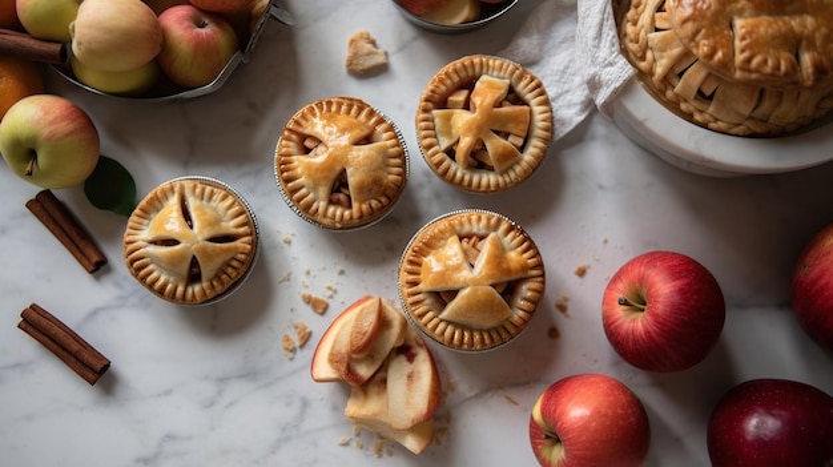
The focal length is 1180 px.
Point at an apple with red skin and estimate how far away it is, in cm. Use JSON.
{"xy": [663, 311], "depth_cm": 69.4}
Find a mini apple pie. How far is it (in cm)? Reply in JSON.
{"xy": [471, 280], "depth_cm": 71.7}
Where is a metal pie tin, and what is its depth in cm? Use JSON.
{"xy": [433, 301], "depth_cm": 73.4}
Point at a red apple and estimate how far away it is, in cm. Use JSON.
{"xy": [815, 288], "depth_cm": 71.0}
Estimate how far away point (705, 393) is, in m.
0.756
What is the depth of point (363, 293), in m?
0.764
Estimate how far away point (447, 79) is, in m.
0.743
